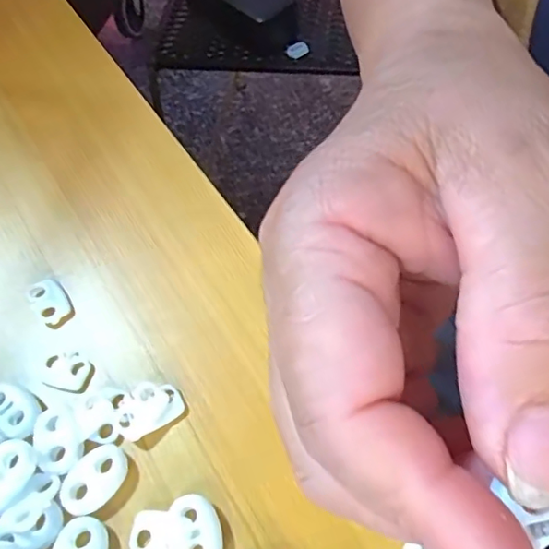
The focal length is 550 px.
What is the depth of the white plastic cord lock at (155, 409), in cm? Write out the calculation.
Edge pixels: (120, 432), (183, 398)
Physical span ≈ 2.4 cm
Span in pixels = √((183 − 120)² + (432 − 398)²) = 72 px
Distance = focal length × physical span / span in pixels = 550 × 2.4 / 72 = 18.3 cm
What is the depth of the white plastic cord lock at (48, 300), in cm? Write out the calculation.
Edge pixels: (36, 283), (63, 324)
Physical span ≈ 1.9 cm
Span in pixels = √((63 − 36)² + (324 − 283)²) = 49 px
Distance = focal length × physical span / span in pixels = 550 × 1.9 / 49 = 21.3 cm
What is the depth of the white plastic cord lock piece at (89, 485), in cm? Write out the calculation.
Edge pixels: (123, 451), (65, 509)
Physical span ≈ 2.5 cm
Span in pixels = √((123 − 65)² + (509 − 451)²) = 82 px
Distance = focal length × physical span / span in pixels = 550 × 2.5 / 82 = 16.8 cm
